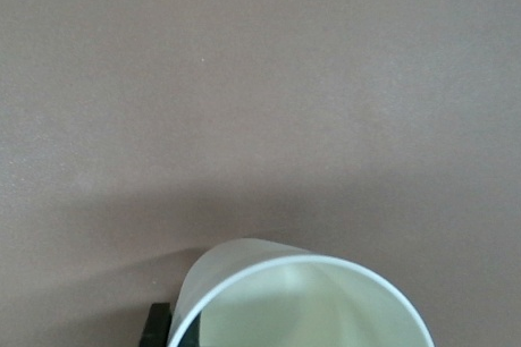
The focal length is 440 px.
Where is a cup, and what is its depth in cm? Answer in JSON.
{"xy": [271, 302], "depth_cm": 19.5}
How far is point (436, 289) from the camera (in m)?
0.232
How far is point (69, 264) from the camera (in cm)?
20.3
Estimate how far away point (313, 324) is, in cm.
19.0
